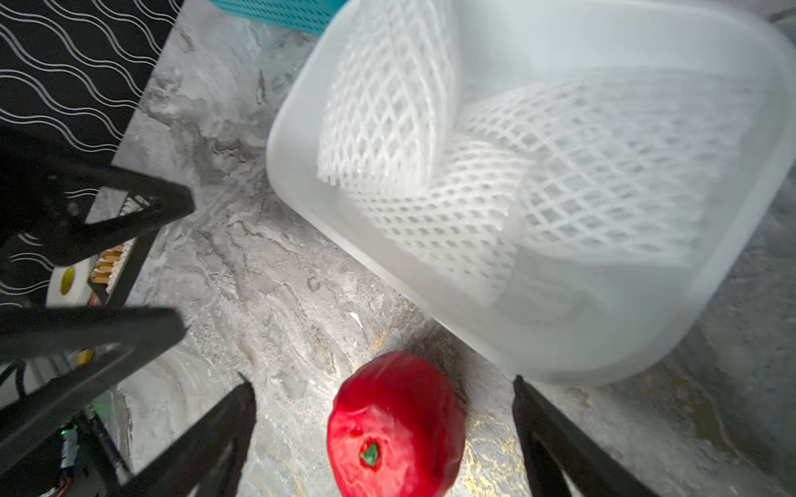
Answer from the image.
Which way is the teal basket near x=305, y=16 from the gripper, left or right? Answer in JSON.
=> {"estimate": "left"}
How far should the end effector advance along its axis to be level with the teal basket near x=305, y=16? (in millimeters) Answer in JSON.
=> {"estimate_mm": 283}
